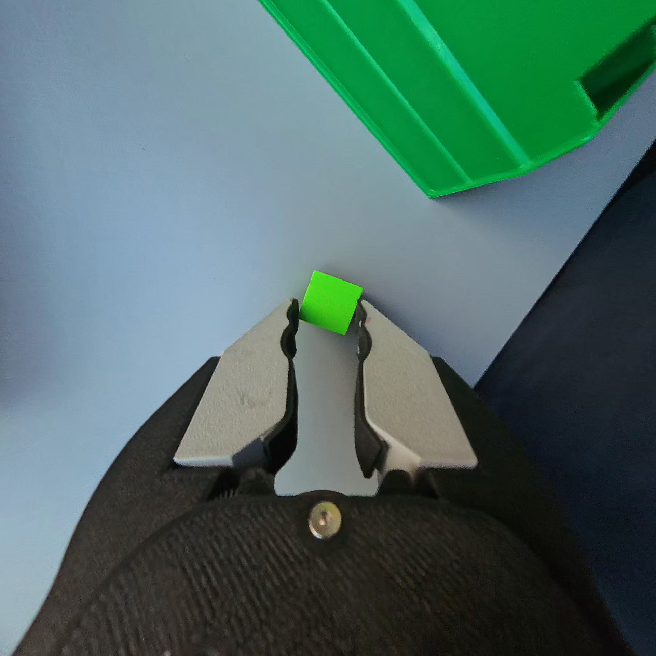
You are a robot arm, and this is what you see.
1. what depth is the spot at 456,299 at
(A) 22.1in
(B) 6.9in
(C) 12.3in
B
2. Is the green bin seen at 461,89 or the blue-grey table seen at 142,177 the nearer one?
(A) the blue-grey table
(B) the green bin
B
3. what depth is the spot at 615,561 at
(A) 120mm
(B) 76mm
A
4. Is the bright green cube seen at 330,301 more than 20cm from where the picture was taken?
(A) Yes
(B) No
B
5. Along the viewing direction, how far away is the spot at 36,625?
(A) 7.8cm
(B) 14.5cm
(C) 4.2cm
C
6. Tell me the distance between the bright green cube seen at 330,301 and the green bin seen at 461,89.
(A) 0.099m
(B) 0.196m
A
